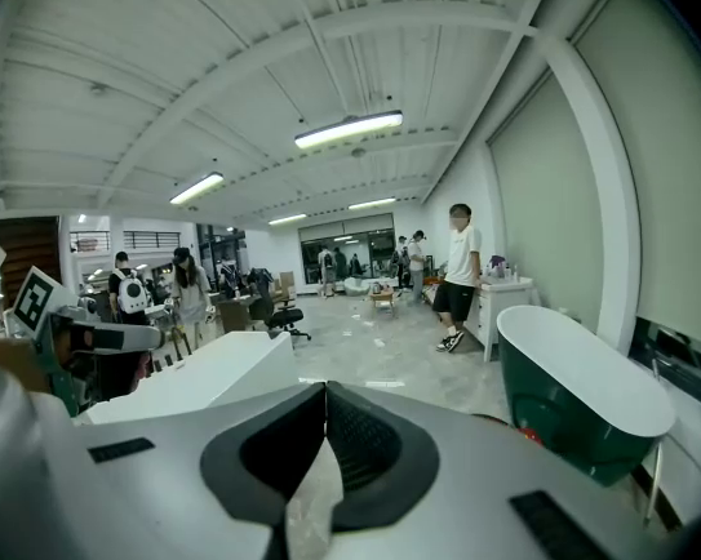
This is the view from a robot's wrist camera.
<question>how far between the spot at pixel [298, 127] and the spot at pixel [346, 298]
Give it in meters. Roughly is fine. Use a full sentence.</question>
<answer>The segment joining the spot at pixel [298, 127] and the spot at pixel [346, 298] has a length of 4.3 m.</answer>
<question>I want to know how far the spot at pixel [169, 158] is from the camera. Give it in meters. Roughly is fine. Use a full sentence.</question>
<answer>Measured from the camera, the spot at pixel [169, 158] is 1.7 m away.</answer>
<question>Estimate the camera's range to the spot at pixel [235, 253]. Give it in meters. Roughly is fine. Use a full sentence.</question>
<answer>In this image, the depth of the spot at pixel [235, 253] is roughly 4.6 m.</answer>
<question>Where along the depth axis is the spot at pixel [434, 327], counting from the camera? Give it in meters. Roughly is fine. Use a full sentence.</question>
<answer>The camera depth at the spot at pixel [434, 327] is 2.8 m.</answer>
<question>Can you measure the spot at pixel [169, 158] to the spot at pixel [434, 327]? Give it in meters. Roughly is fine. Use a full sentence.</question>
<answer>The distance separating the spot at pixel [169, 158] and the spot at pixel [434, 327] is roughly 4.5 m.</answer>
